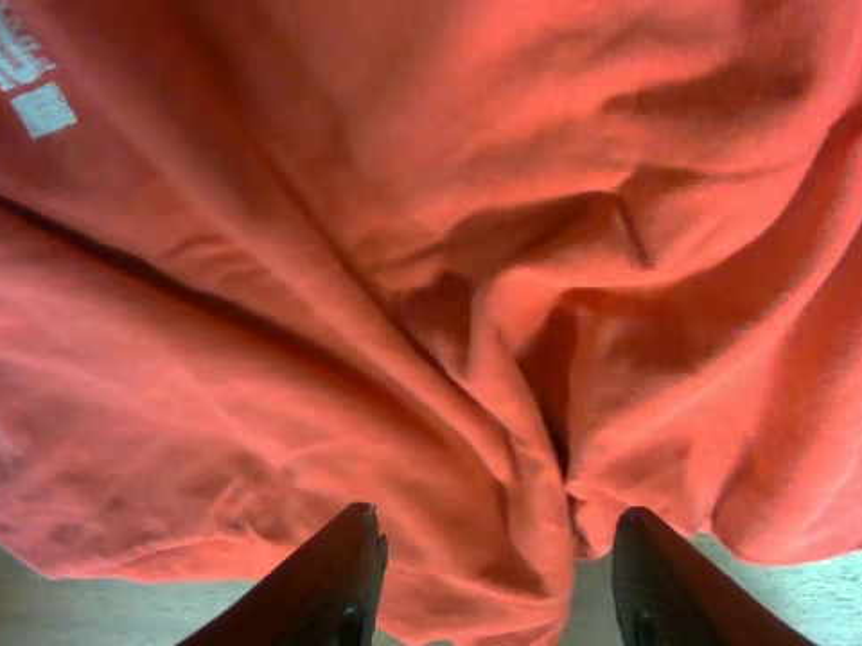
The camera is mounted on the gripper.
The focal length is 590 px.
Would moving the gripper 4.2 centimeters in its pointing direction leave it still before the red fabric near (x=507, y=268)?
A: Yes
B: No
A
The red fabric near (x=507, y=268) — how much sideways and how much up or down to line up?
0.3 centimeters right, then 1.9 centimeters up
